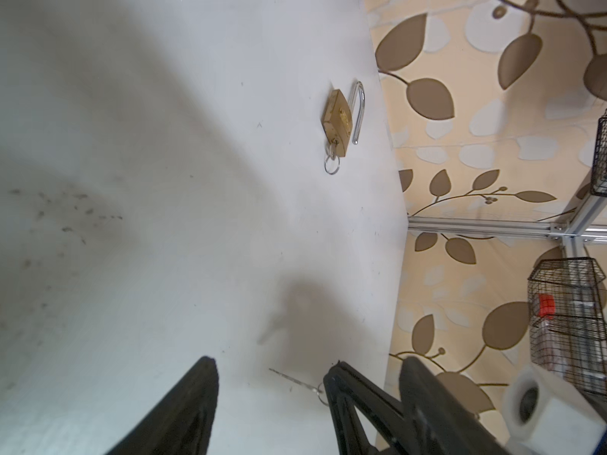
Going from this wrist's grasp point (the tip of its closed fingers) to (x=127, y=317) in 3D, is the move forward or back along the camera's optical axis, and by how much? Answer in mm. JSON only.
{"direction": "forward", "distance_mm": 33}

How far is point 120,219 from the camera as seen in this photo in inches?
4.82

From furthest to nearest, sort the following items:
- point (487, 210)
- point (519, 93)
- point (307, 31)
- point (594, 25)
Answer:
point (487, 210), point (519, 93), point (594, 25), point (307, 31)

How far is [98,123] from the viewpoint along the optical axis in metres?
0.113

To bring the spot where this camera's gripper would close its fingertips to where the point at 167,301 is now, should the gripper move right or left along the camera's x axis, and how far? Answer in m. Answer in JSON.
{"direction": "left", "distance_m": 0.078}

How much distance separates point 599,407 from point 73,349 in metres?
0.230

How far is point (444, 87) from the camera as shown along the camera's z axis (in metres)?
0.472

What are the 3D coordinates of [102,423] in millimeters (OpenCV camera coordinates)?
(-94, 86, 121)

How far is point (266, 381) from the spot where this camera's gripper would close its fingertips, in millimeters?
155

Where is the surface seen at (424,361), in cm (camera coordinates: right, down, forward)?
(33.0, 34.1, 67.8)

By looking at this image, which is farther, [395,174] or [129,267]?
[395,174]

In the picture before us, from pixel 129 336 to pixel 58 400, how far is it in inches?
1.19

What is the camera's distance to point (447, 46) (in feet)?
1.367

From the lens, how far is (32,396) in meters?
0.101

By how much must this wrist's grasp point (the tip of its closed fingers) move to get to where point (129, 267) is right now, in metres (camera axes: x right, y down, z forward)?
(-0.087, -0.032, 0.033)

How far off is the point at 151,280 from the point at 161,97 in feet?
0.297

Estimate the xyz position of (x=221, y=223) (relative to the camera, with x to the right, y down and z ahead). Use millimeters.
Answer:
(-55, -2, 173)

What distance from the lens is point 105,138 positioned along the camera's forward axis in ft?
0.380

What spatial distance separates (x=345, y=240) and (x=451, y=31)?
1.173 feet

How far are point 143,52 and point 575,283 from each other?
2.883 ft

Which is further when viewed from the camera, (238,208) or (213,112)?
(238,208)

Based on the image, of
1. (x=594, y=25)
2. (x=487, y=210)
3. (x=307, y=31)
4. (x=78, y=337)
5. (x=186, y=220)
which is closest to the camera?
(x=78, y=337)

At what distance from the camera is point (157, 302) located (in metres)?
0.139

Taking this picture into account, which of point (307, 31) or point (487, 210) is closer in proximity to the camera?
point (307, 31)

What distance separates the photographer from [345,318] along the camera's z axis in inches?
14.91

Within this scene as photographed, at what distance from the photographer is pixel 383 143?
50.8cm

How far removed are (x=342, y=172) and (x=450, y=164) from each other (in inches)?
16.81
